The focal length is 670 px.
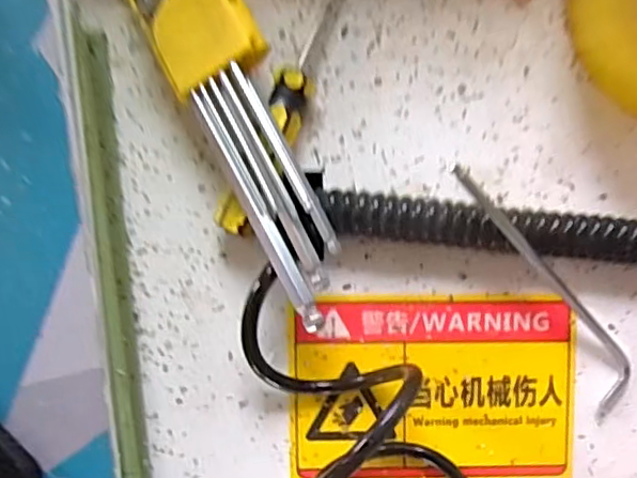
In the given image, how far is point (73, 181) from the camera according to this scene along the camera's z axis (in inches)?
12.46

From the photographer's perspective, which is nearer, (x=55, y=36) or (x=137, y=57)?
(x=55, y=36)

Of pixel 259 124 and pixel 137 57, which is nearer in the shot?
pixel 259 124

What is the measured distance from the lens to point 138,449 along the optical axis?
336 millimetres

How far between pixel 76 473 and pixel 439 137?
0.238 metres

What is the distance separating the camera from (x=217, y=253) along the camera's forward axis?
0.350 m

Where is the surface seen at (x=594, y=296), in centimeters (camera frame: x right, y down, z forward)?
(14.5, 3.0, 33.5)

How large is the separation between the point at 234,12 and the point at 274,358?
0.540 ft

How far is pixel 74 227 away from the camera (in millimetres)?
317

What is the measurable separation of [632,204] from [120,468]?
284 mm

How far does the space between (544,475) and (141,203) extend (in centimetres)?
25.3

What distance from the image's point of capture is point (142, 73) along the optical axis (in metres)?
0.355

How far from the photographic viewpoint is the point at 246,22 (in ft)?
1.063

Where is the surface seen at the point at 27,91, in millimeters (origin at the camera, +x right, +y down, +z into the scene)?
(-125, -62, 317)

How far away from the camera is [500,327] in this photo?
0.338m

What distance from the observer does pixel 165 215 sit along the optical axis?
35.4cm

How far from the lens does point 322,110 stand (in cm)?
34.8

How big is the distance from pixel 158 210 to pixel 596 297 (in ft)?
0.757

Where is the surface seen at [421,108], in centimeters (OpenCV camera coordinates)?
(5.3, -6.5, 34.4)

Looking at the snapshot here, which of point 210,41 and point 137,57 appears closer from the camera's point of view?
point 210,41

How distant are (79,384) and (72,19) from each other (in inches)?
6.41
